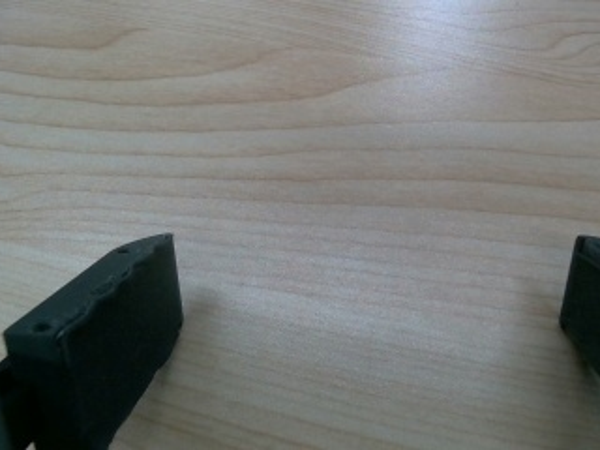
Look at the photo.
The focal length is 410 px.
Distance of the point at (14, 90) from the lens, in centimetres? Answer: 14.1 cm.
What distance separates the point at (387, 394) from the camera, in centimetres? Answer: 9.0 cm.
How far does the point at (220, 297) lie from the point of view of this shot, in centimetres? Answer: 10.3 cm.
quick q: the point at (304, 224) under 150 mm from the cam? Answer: Yes.
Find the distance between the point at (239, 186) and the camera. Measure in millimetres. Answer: 118 mm.
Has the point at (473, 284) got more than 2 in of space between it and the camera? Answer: Yes.
